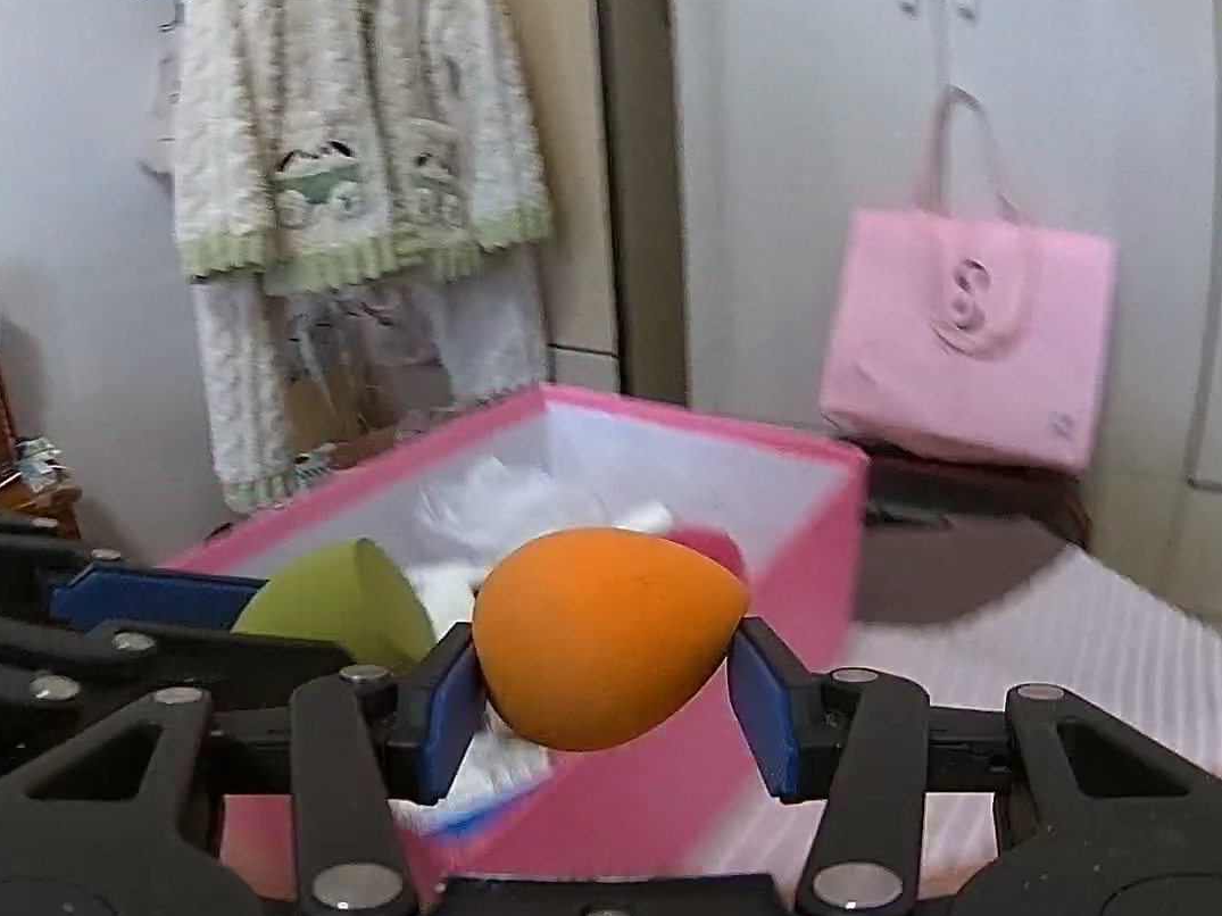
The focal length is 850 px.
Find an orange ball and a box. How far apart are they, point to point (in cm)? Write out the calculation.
Orange ball: at (596, 630), depth ≈ 12.4 cm
Box: at (634, 809), depth ≈ 26.1 cm
Difference in the image plane ≈ 9.2 cm
Depth difference = 26.1 - 12.4 = 13.7 cm
Straight-line distance = sqrt(difference in the image plane^2 + depth difference^2) = sqrt(9.2^2 + 13.7^2) = 16.5 cm
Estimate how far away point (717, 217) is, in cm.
108.1
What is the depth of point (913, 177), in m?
0.94
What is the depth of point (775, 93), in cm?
98.2
